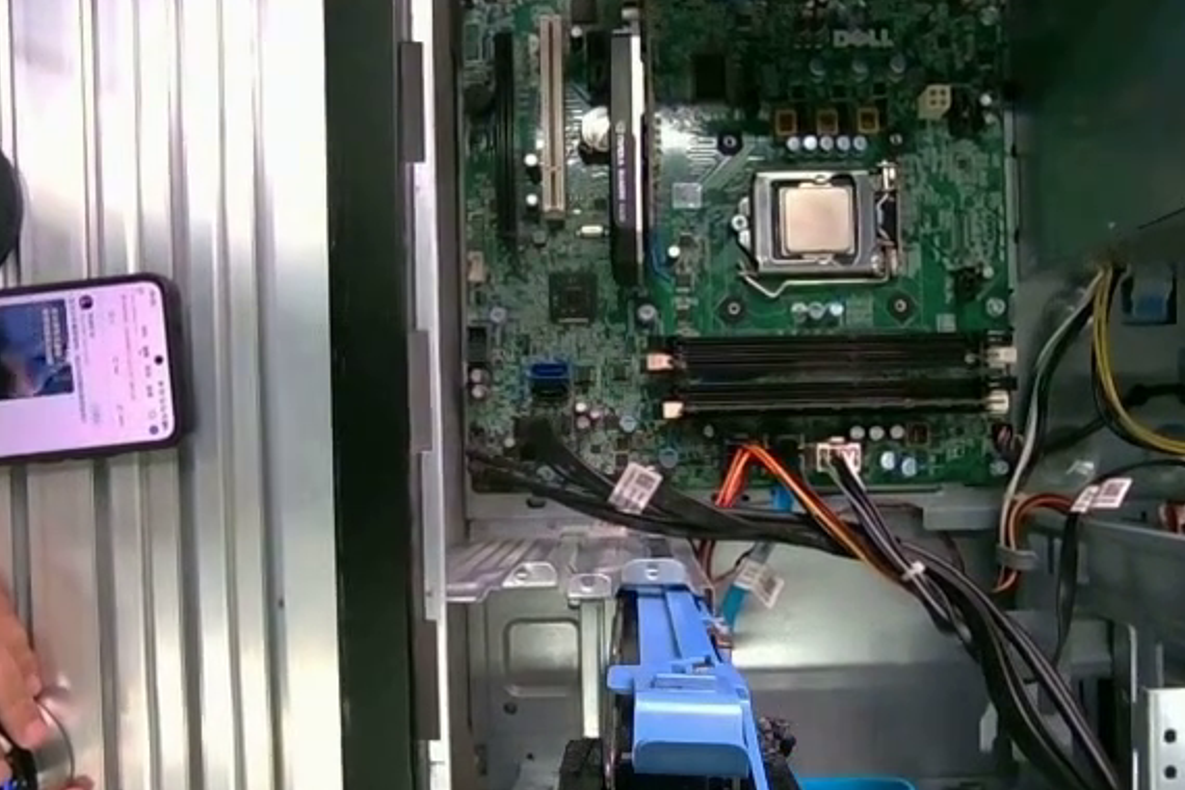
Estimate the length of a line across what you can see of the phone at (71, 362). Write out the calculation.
Actual size ≈ 7.8 cm
Opposite edges: (65, 282), (78, 455)
Size in pixels = sqrt((78 - 65)^2 + (455 - 282)^2) = 173 px
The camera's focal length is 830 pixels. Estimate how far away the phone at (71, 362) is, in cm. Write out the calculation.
Distance = focal length * actual size / size in pixels = 830 * 7.8 / 173 = 37.4 cm
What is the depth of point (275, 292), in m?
0.383
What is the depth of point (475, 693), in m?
0.380
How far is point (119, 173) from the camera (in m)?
0.381
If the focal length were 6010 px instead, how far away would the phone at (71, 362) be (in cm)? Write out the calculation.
Distance = focal length * actual size / size in pixels = 6010 * 7.8 / 173 = 271.0 cm
